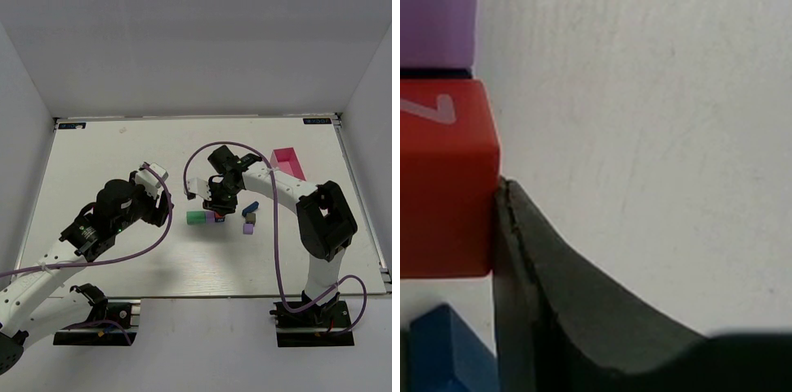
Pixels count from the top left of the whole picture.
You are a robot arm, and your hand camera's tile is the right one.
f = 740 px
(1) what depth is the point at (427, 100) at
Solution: Looks like 14.0 centimetres.
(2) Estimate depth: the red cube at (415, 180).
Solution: It's roughly 12.9 centimetres from the lens.
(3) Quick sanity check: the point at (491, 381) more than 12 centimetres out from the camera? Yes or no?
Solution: Yes
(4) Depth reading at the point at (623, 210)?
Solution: The depth is 21.9 centimetres.
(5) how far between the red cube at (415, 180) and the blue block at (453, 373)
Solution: Close to 9.2 centimetres.
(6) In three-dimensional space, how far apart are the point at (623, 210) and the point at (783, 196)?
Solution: About 4.7 centimetres, straight-line.
